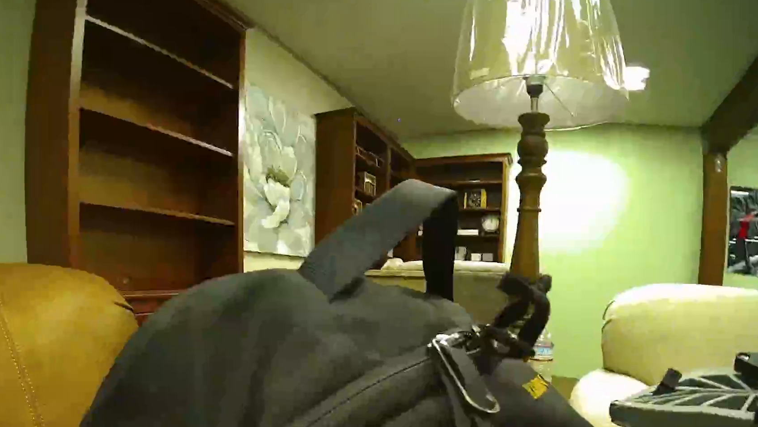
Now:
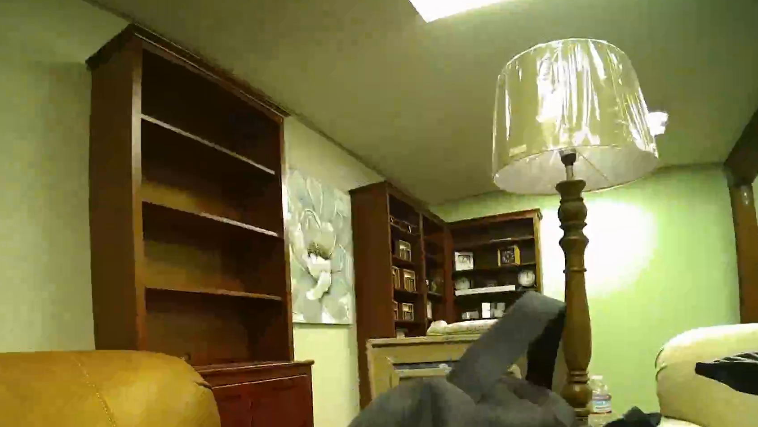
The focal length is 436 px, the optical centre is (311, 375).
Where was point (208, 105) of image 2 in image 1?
[163, 10]
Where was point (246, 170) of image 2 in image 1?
[202, 82]
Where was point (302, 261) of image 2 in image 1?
[259, 186]
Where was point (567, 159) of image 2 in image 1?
[533, 90]
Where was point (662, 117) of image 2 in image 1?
[643, 73]
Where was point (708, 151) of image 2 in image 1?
[686, 115]
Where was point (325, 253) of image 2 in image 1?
[284, 180]
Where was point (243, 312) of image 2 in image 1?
[190, 236]
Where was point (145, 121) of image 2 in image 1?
[89, 23]
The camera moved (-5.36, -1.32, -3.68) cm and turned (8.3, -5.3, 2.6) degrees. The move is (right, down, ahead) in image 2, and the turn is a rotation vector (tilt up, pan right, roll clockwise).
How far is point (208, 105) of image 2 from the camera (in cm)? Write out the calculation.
Same point in image 1: (163, 10)
Lens distortion: too large to triangulate
Depth by eye ≈ 193.9 cm
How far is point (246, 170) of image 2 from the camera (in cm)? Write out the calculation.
Same point in image 1: (202, 82)
Lens distortion: too large to triangulate
Depth by eye ≈ 211.1 cm
